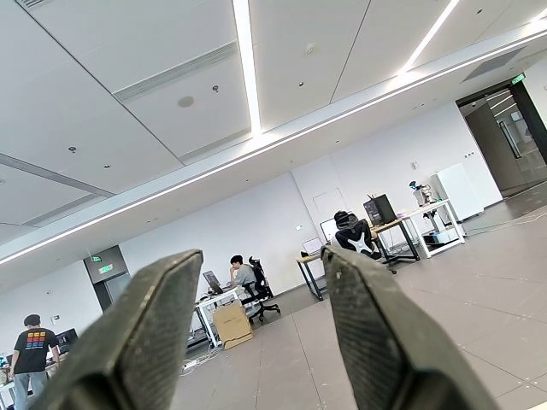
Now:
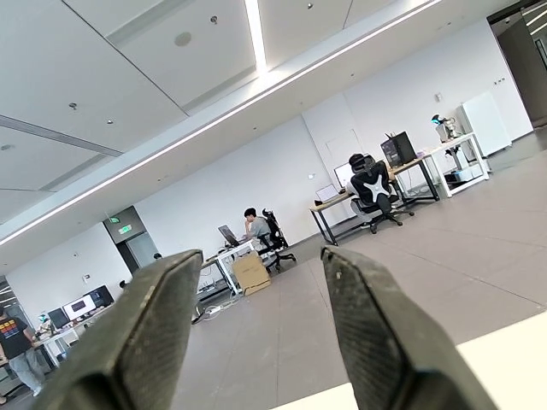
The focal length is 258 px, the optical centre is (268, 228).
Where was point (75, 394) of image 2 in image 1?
on the gripper
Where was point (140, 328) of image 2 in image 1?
on the gripper
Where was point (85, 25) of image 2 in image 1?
[97, 82]
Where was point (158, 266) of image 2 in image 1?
on the gripper
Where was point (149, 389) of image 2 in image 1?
on the gripper
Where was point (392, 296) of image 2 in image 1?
on the gripper
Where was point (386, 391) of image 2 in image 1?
on the gripper
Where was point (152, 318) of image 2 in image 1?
on the gripper
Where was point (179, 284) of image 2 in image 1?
on the gripper
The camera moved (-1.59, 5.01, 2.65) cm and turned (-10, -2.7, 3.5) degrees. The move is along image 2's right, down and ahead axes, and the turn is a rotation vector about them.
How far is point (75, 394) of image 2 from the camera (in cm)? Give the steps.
In image 1: it moves with the camera, so can't triangulate
Depth by eye ≈ 4.9 cm
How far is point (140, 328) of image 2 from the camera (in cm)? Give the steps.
In image 1: it moves with the camera, so can't triangulate
Depth by eye ≈ 5.9 cm
